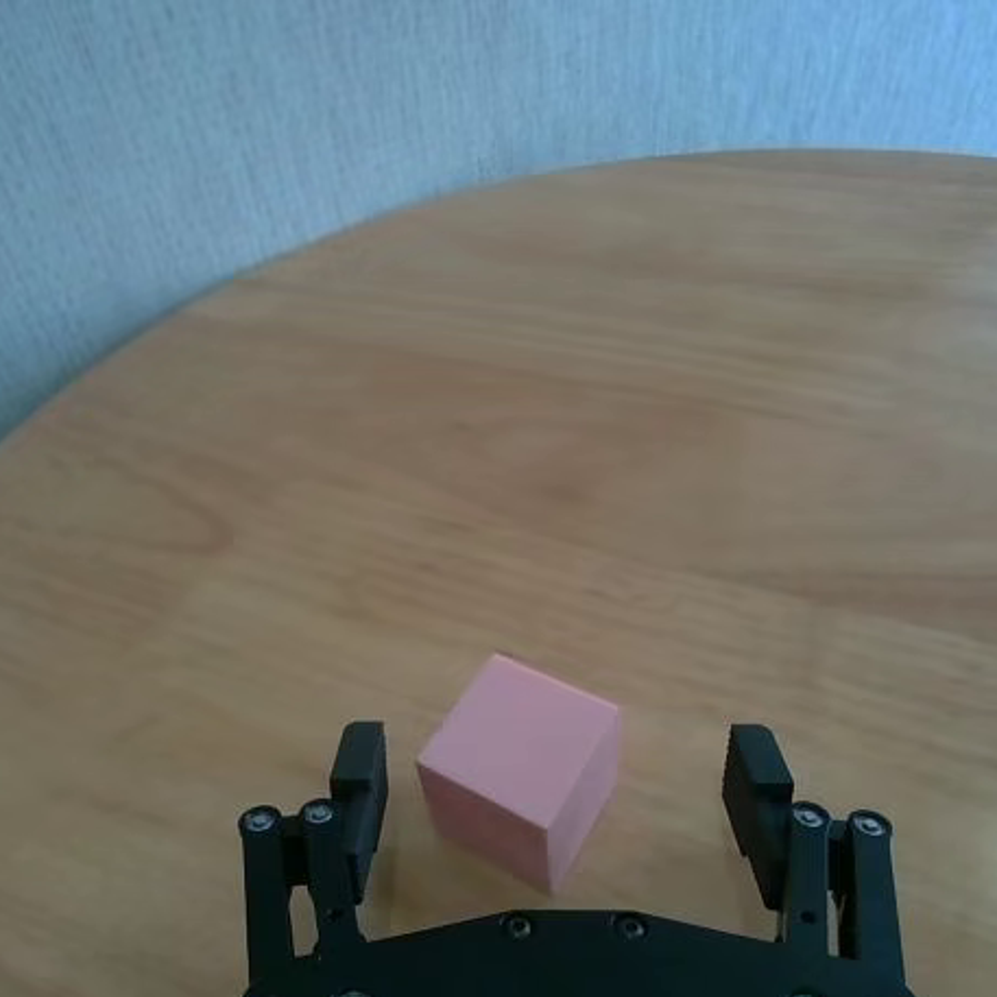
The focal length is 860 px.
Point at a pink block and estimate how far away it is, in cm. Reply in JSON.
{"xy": [520, 762], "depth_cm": 16.4}
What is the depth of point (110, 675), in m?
0.225
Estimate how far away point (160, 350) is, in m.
0.339
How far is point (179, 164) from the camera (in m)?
0.342
